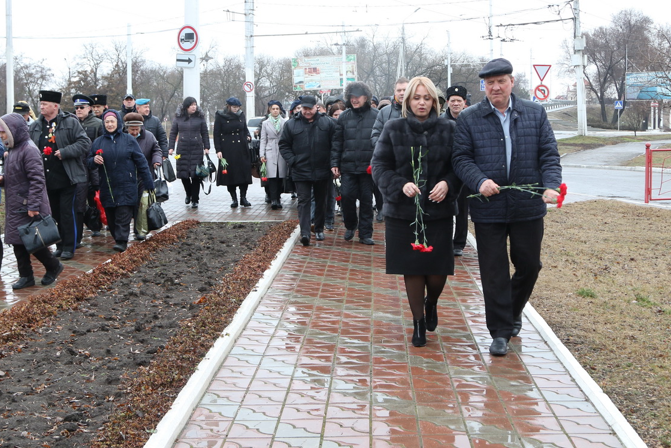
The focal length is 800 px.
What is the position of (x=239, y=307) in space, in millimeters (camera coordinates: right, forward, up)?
(-810, 6740, -706)

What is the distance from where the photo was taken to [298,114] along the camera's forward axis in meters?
10.8

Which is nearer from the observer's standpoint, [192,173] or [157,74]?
[192,173]

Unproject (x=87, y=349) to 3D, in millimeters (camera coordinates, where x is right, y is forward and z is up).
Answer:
(-1802, 5795, -913)

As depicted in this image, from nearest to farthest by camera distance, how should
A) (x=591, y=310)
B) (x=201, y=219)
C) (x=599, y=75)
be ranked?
(x=591, y=310) < (x=201, y=219) < (x=599, y=75)

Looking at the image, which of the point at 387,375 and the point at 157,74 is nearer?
the point at 387,375

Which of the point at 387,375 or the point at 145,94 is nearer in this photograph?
the point at 387,375

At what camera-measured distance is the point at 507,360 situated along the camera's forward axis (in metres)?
5.53

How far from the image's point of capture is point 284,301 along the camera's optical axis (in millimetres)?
7248

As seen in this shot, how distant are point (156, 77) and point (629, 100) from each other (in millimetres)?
45590

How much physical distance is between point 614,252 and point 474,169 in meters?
5.23

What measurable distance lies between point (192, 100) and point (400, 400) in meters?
10.0

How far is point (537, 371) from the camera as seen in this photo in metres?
5.29

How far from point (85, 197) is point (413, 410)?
22.4 feet

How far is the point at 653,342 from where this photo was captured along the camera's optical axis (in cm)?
603

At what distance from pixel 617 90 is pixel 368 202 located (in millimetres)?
72701

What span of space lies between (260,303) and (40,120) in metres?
4.36

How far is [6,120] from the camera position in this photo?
786 cm

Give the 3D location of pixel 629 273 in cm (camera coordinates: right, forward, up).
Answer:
(316, 863, -53)

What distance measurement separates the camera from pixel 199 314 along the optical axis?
6522 millimetres

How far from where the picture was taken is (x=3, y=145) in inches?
323

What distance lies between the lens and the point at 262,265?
8515 mm

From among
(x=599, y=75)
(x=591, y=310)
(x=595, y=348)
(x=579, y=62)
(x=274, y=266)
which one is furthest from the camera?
(x=599, y=75)
